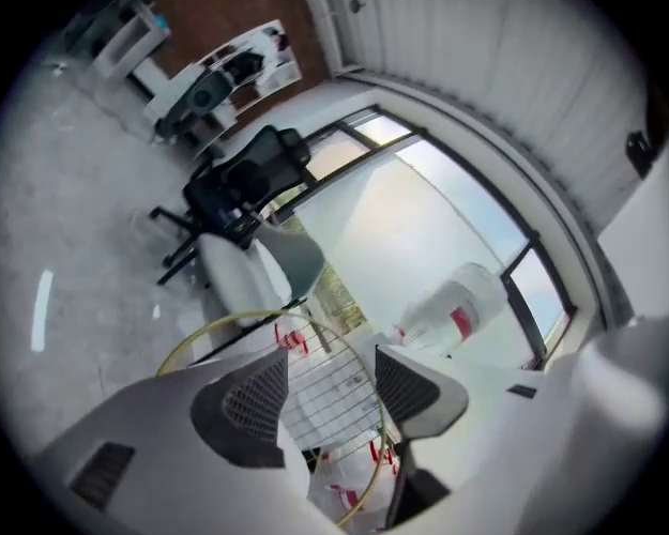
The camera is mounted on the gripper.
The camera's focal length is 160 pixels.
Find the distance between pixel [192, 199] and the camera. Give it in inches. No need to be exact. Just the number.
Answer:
23
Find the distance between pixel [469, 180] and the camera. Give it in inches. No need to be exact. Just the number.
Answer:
50
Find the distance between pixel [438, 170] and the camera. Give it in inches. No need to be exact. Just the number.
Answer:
54
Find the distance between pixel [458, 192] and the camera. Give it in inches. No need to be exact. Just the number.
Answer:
50
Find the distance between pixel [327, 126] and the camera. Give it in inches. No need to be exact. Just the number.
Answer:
70
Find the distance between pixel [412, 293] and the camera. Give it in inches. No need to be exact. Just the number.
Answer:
46
